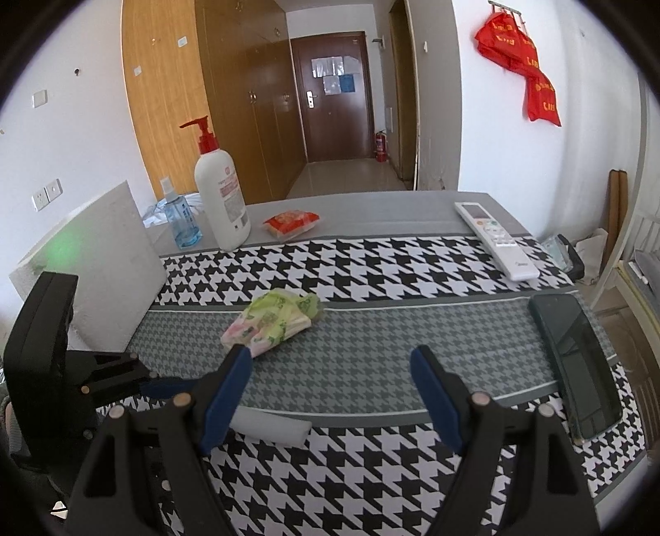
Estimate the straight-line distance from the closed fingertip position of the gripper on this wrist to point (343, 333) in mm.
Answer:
88

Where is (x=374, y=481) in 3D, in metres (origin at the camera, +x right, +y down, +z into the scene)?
(0.028, 0.126, 0.120)

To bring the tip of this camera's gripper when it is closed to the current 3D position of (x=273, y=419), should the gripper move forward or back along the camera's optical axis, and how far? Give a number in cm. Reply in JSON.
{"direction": "forward", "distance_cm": 2.5}

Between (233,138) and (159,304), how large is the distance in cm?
142.2

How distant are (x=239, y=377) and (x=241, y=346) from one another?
1.6 cm

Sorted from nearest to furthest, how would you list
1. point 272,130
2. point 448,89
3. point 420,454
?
point 420,454
point 448,89
point 272,130

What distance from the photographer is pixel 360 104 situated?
2856mm

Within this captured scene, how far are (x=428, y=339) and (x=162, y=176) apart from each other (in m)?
1.697

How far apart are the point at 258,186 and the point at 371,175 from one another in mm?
1533

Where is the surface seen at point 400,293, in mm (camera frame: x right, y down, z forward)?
(69, 13, 244)

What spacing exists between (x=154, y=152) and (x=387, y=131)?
2.808 meters

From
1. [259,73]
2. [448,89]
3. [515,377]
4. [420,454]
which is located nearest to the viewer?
[420,454]

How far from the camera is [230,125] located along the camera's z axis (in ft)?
4.067

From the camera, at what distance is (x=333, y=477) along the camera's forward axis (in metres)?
0.125

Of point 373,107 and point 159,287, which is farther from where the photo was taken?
point 373,107

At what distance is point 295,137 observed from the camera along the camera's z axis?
2.845 m

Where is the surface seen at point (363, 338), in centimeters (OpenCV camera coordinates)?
(2.8, 4.9, 21.0)

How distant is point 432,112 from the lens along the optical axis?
1.224m

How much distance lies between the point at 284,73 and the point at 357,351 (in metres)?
3.229

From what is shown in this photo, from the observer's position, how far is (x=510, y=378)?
0.155 metres

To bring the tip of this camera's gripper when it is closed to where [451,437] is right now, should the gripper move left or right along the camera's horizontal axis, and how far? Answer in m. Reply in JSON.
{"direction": "right", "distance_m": 0.038}

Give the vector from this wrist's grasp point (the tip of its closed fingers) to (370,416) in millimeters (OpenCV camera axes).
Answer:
(27, 58, 27)

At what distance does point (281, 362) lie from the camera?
0.200 meters

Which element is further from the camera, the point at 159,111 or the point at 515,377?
the point at 159,111

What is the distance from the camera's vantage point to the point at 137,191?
1.147 metres

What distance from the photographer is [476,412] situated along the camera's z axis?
0.063m

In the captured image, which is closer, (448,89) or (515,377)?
(515,377)
